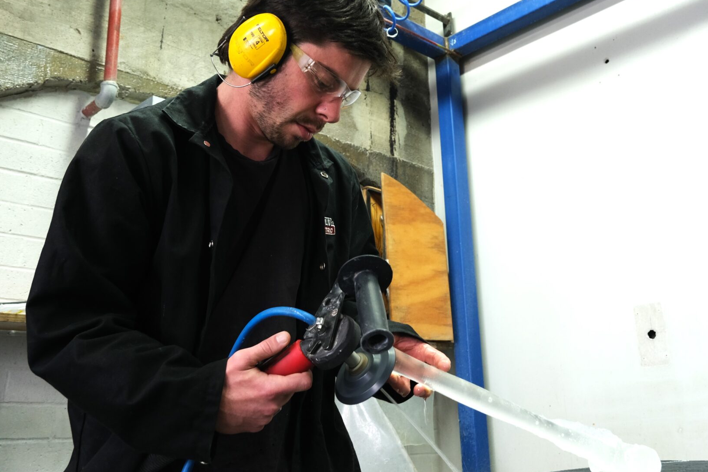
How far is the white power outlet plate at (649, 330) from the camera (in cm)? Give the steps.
Opposite edges: (647, 304), (655, 365)
Real span ≈ 23.5 cm
Apparent span = √((655 - 647)² + (365 - 304)²) = 62 px
Focal length ≈ 680 px
Distance from the camera = focal length · real span / apparent span = 680 · 23.5 / 62 = 257.7 cm
